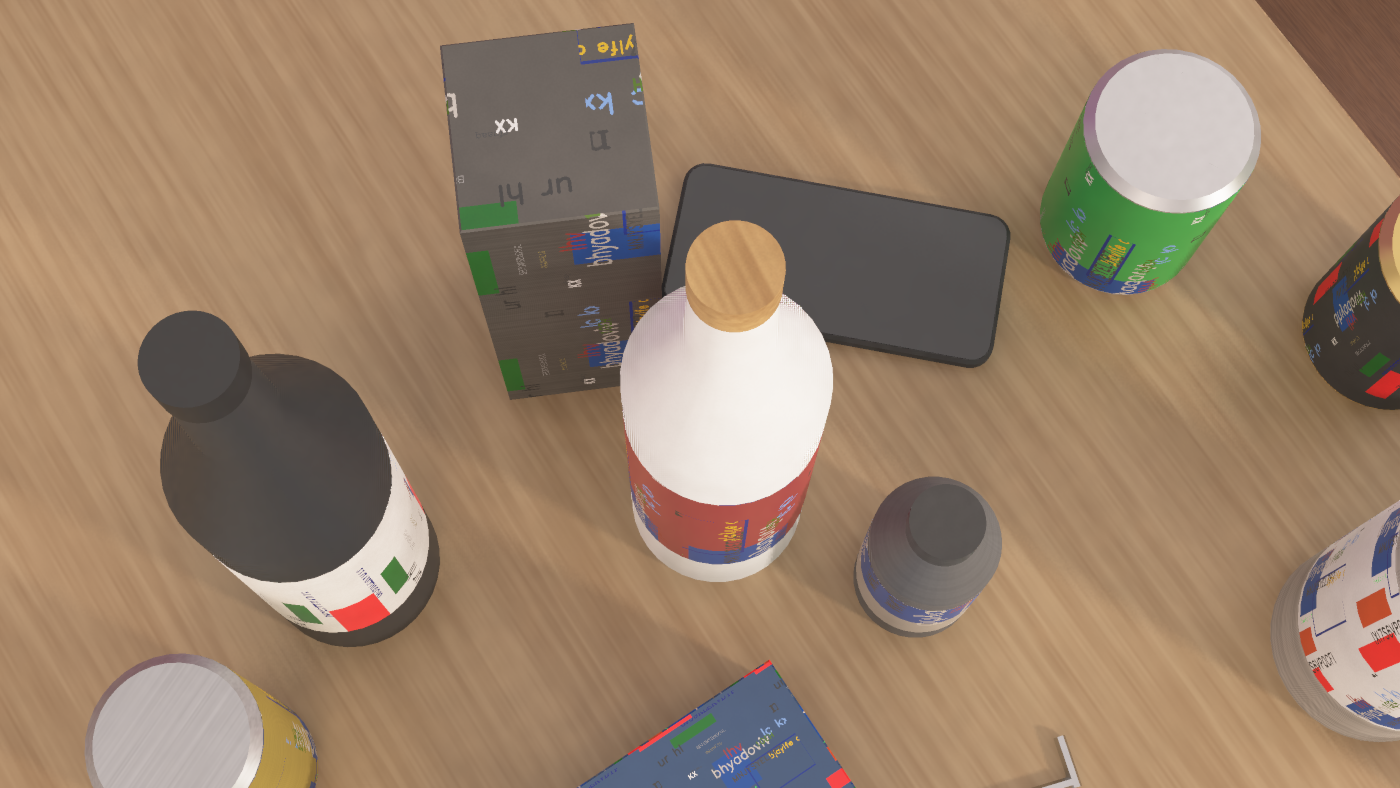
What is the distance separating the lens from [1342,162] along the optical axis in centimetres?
91.6

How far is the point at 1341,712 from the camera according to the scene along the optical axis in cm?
81.1

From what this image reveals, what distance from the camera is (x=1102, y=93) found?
0.804 m

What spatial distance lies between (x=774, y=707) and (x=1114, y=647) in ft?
0.542

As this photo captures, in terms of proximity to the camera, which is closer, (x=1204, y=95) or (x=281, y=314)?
(x=1204, y=95)

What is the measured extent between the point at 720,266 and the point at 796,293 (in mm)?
310

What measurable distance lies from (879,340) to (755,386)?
0.816 ft

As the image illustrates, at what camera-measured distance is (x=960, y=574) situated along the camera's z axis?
2.503 ft

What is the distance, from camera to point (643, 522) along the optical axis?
0.820 m

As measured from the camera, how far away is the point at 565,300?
29.87 inches

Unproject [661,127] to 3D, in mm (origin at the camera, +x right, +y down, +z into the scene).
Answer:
(-18, -126, 917)

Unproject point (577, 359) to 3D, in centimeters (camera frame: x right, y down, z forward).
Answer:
(-5.3, -1.5, 83.3)

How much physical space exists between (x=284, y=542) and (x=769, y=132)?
356 millimetres

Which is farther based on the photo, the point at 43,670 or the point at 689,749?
the point at 43,670

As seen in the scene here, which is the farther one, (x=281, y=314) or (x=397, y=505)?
(x=281, y=314)

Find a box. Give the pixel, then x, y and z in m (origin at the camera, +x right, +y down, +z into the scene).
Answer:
(555, 200), at (-0.051, -0.068, 0.680)

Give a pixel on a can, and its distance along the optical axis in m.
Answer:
(1148, 170), 0.794 m

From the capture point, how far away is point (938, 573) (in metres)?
0.761

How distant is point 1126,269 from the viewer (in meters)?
0.860
